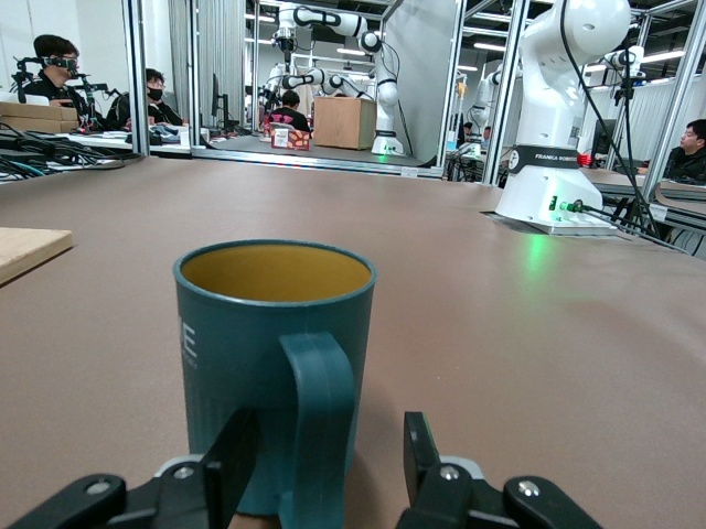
depth at the surface at [680, 334] - 385mm
the surface at [288, 203] depth from viewpoint - 839mm
the surface at [203, 452] or the surface at [616, 309] farther away - the surface at [616, 309]
the surface at [562, 152] depth value - 774mm
spatial distance the surface at [64, 142] to the surface at [288, 203] - 795mm
the surface at [632, 446] observed depth - 230mm
the surface at [64, 142] camera range - 1182mm
